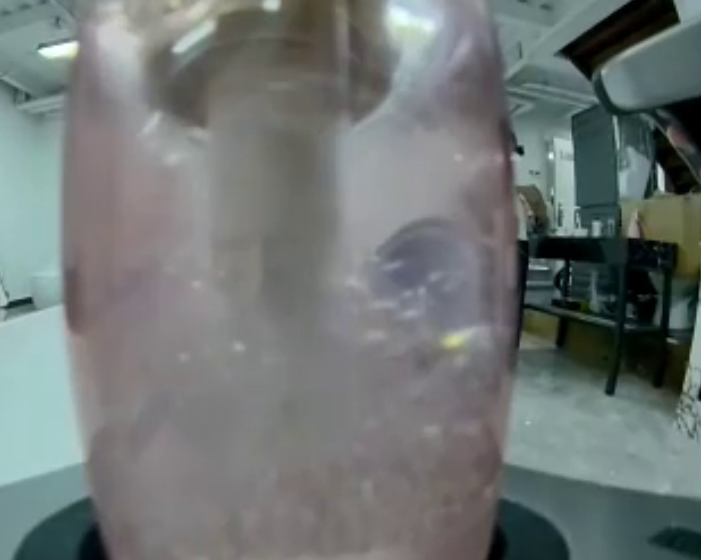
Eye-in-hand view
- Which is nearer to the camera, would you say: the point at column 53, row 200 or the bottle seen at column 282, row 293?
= bottle seen at column 282, row 293
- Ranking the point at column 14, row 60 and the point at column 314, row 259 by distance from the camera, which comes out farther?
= point at column 14, row 60
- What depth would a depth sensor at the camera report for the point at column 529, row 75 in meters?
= 3.39
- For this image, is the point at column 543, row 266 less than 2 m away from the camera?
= No
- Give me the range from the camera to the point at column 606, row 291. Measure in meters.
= 2.35
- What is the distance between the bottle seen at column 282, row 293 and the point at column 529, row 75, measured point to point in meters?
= 4.51
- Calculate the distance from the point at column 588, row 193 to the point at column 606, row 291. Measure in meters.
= 0.95
